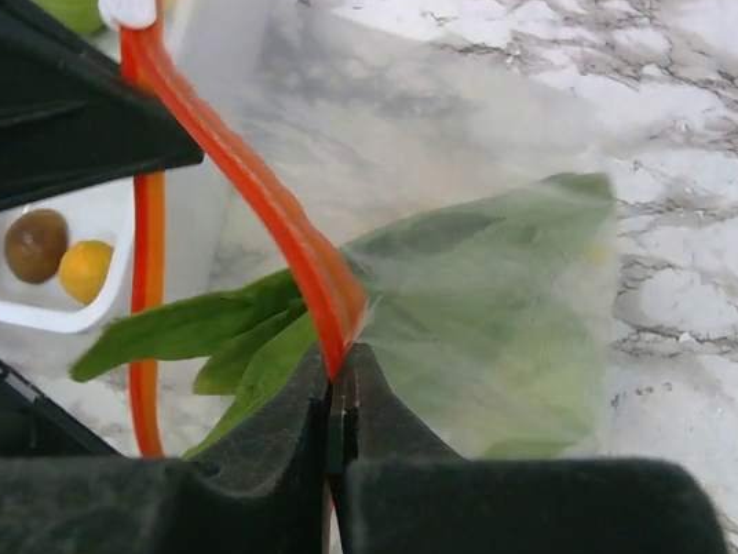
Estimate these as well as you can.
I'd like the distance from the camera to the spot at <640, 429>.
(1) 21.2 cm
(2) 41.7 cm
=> (2) 41.7 cm
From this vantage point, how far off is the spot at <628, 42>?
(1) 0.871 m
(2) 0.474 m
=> (2) 0.474 m
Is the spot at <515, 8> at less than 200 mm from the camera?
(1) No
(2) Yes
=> (1) No
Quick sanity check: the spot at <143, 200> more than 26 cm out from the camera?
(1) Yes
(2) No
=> (2) No
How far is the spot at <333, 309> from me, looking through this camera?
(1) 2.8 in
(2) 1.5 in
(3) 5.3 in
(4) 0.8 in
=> (3) 5.3 in
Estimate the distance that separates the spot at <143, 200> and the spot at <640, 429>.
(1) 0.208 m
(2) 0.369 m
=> (2) 0.369 m
